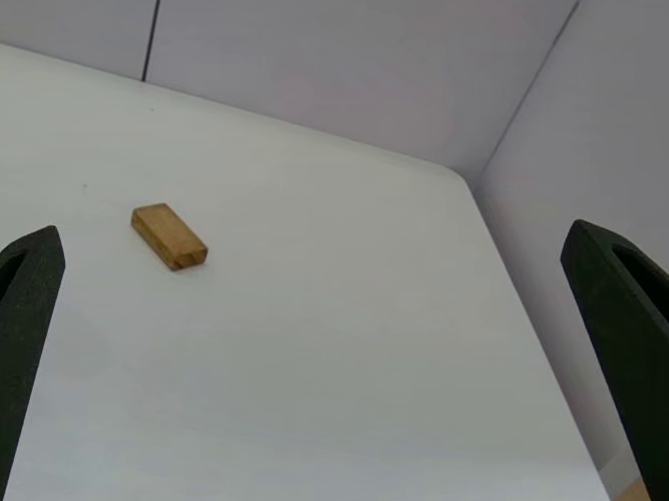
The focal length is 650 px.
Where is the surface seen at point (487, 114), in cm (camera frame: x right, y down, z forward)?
(15.6, -14.0, 70.1)

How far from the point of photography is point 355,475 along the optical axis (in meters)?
0.356

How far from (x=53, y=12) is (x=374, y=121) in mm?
339

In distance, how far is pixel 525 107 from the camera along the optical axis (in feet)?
2.233

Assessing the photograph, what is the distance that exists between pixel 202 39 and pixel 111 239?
27.1cm

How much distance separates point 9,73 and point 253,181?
261 mm

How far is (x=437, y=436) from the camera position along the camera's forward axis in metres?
0.402

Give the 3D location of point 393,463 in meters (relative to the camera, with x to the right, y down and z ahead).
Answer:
(0.033, 0.122, 0.373)

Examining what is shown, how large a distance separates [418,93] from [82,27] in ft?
1.124

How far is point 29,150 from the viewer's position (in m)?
0.504

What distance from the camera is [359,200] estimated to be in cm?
61.8

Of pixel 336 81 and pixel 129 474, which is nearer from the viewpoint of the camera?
pixel 129 474

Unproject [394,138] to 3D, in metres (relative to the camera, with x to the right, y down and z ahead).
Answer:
(0.061, -0.119, 0.708)

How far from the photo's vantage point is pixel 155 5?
0.609 metres

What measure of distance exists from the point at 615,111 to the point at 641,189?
0.085 m

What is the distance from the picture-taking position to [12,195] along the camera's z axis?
0.451 metres

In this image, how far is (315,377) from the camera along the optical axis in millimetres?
407

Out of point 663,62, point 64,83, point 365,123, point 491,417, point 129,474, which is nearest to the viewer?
point 129,474

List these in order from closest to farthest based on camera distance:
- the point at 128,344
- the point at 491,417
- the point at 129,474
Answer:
the point at 129,474, the point at 128,344, the point at 491,417

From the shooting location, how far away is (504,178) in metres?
0.688

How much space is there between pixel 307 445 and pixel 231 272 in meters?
0.152

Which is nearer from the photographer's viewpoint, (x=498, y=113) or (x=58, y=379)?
(x=58, y=379)

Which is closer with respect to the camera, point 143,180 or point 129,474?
point 129,474
